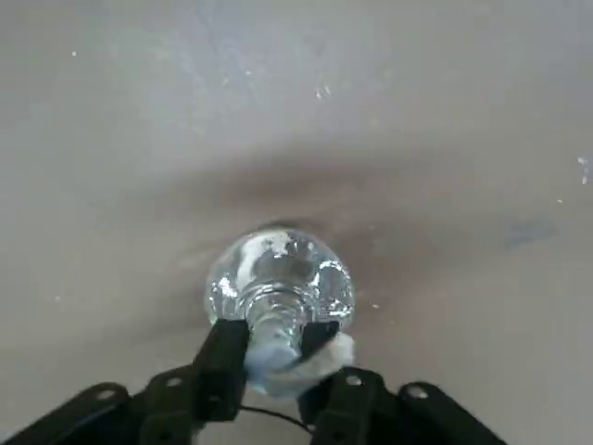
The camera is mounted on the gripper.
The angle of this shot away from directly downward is 15 degrees.
